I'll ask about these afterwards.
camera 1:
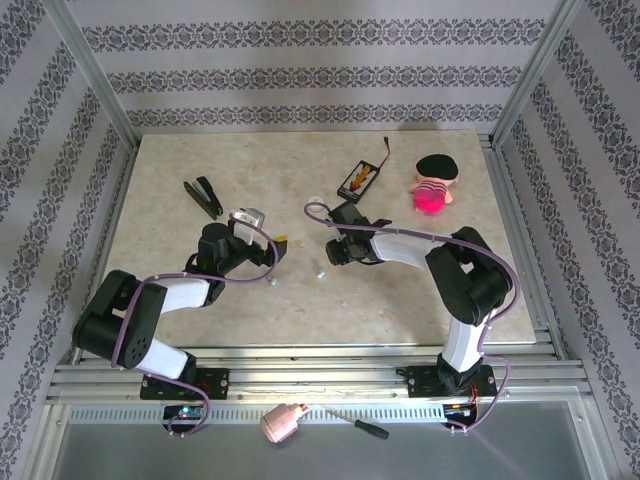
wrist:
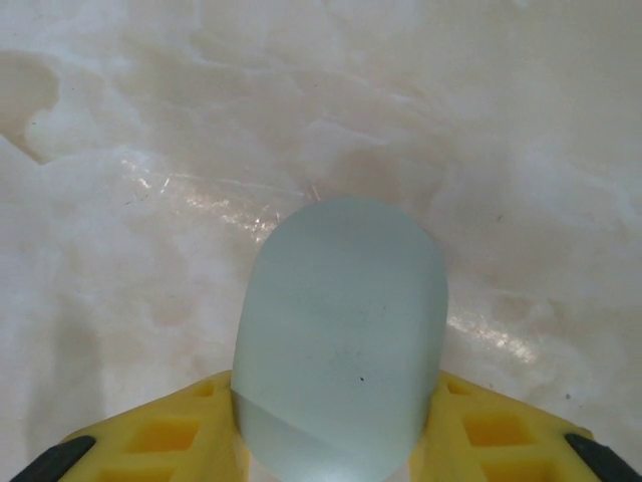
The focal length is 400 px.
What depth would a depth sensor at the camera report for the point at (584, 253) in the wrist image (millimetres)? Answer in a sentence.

The camera is separated from the point at (584, 253) in the wrist image by 100 millimeters.

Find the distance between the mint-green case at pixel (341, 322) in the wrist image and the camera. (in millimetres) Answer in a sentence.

The range from the camera to the mint-green case at pixel (341, 322) in the wrist image is 79 millimeters.

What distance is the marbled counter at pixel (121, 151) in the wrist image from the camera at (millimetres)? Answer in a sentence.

The distance from the camera to the marbled counter at pixel (121, 151) in the wrist image is 107 millimeters.

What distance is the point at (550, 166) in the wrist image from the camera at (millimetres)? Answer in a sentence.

Judging by eye, the point at (550, 166) in the wrist image is 100 millimeters from the camera.

